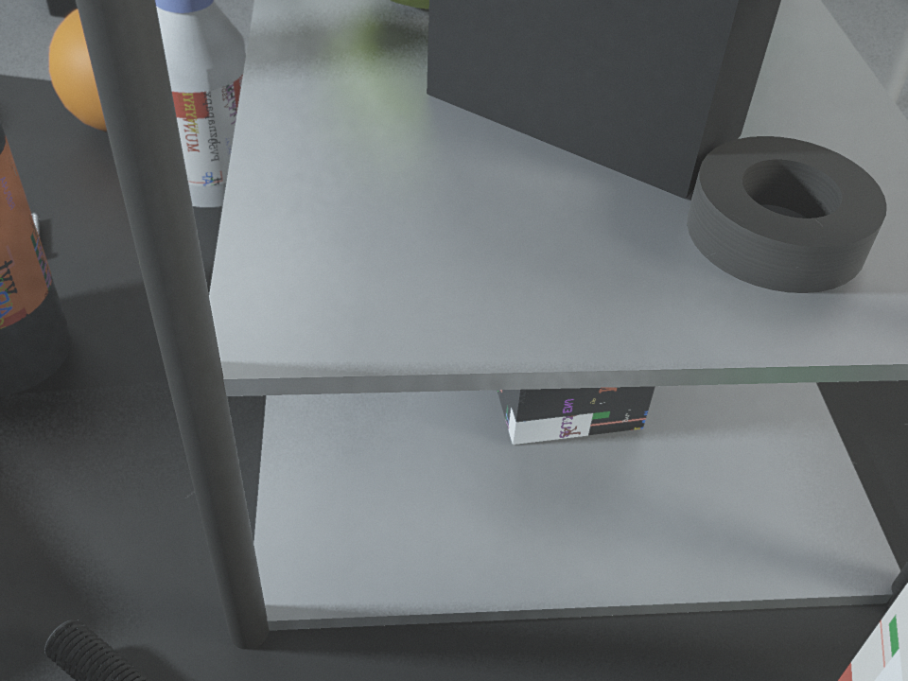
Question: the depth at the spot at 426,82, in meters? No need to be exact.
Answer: 0.39 metres.

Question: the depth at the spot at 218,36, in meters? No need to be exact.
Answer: 0.50 metres.

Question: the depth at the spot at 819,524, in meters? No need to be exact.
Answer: 0.41 metres.

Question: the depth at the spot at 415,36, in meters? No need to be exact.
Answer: 0.41 metres.

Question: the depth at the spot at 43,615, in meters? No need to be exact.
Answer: 0.37 metres.

